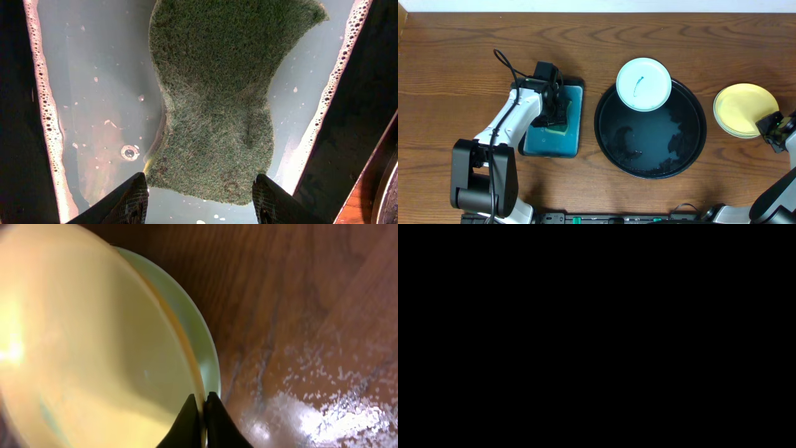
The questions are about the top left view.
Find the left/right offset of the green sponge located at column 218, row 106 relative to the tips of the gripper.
right: 0.010 meters
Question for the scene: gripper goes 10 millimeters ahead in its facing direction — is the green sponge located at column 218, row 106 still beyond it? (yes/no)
yes
